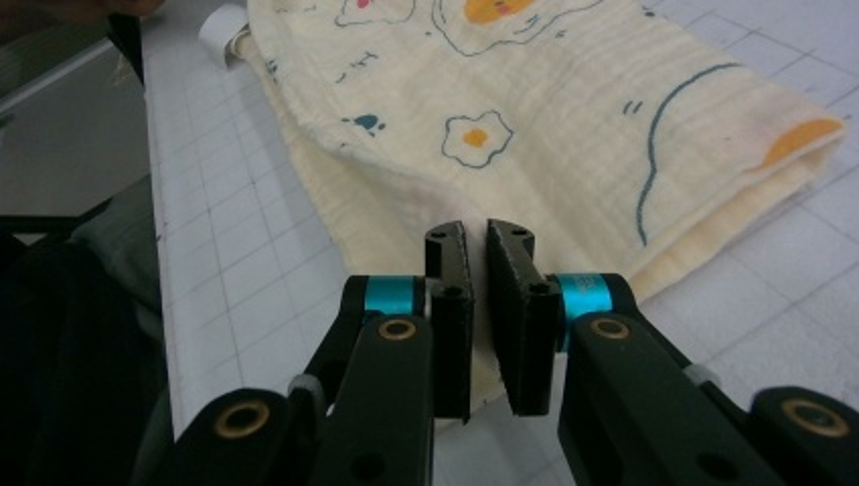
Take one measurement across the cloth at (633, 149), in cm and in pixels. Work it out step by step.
True size ~ 18.5 cm
Edge pixels: (290, 149), (831, 149)
Apparent size = 831 - 290 = 541 px
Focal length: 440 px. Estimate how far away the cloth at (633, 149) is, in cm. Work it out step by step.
Depth = focal length * true size / apparent size = 440 * 18.5 / 541 = 15.0 cm
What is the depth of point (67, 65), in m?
2.26
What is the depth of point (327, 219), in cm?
16.5
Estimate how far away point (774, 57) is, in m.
0.15
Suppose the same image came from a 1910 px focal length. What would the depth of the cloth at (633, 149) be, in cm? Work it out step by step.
Depth = focal length * true size / apparent size = 1910 * 18.5 / 541 = 65.3 cm
